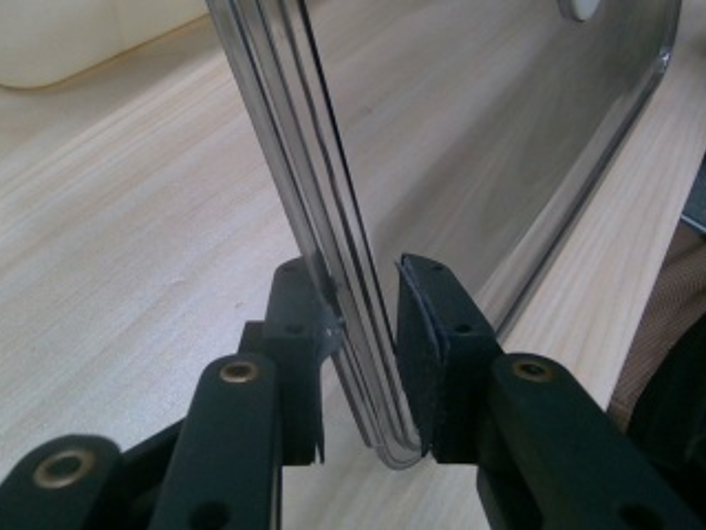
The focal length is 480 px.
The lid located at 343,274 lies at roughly 8.6 centimetres from the camera.
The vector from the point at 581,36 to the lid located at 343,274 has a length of 31.5 centimetres.
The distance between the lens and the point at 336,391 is 15.5 centimetres.
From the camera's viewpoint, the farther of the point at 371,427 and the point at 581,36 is the point at 581,36.
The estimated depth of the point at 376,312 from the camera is 9.2 centimetres.
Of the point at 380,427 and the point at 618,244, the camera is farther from the point at 618,244.
